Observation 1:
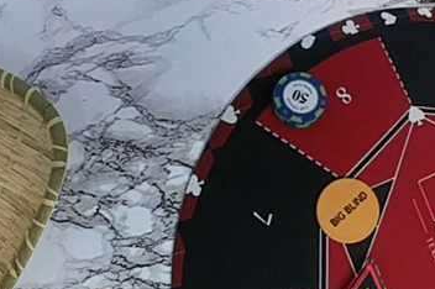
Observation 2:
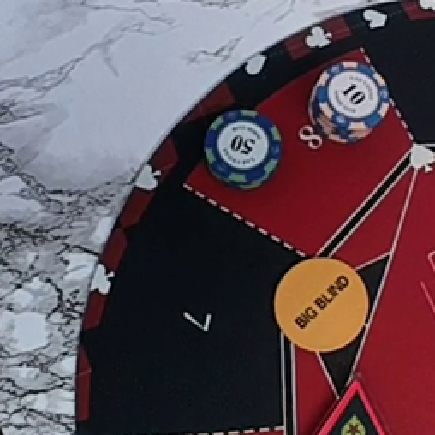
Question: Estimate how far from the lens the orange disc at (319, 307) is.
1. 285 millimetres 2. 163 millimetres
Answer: 1.

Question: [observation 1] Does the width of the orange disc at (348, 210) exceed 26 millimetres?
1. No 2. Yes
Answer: 2.

